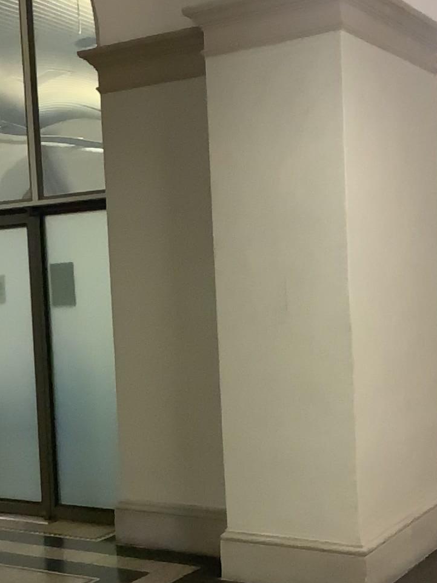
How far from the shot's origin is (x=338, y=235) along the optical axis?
15.5 ft

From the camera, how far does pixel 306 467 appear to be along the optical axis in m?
4.82

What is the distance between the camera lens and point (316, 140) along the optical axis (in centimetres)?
472

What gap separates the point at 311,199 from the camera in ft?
15.6

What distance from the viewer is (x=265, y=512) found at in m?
4.97

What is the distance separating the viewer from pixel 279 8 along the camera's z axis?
4.84m

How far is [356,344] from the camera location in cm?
476
